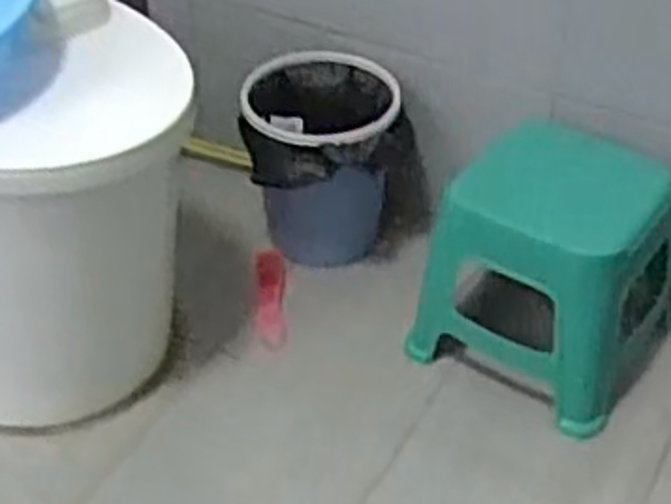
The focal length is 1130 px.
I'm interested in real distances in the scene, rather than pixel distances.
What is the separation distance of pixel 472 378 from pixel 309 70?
0.44 meters

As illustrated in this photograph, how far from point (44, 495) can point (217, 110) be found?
668mm

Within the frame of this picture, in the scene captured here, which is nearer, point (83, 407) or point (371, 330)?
point (83, 407)

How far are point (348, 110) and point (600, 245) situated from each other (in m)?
0.39

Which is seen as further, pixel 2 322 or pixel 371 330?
pixel 371 330

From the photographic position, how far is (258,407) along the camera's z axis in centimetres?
135.2

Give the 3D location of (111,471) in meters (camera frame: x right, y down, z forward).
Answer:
(-0.248, 0.243, 1.254)

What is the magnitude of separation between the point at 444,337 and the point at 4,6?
622mm

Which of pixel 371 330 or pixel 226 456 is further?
pixel 371 330

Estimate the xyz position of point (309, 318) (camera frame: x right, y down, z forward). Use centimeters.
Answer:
(-3.3, 8.6, 145.0)

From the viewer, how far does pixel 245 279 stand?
4.733ft

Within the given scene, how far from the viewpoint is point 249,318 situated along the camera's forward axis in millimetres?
1423

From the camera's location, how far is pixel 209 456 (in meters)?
1.29

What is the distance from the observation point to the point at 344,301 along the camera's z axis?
147.7cm

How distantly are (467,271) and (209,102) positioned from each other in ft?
1.84

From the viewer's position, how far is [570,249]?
123.3 cm

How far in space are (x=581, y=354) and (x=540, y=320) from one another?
0.219 ft

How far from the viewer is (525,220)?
4.007ft

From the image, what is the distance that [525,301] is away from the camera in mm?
1300

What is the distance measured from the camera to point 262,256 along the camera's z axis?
146.6 cm

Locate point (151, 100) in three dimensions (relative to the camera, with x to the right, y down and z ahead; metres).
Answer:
(-0.193, -0.158, 1.204)
